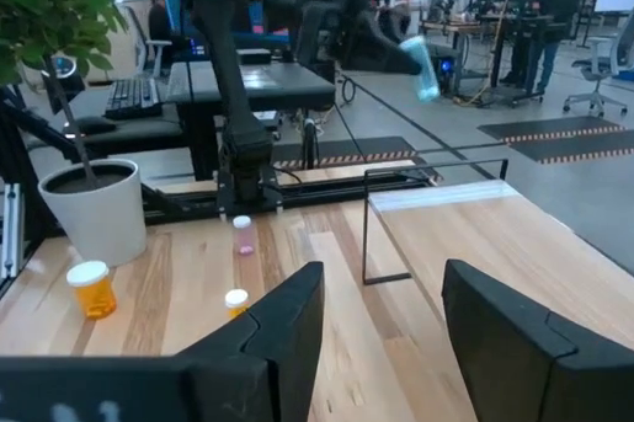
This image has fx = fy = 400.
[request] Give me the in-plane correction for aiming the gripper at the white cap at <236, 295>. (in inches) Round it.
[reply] Left by 6 inches, then down by 8 inches
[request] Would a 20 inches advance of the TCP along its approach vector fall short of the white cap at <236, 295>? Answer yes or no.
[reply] No
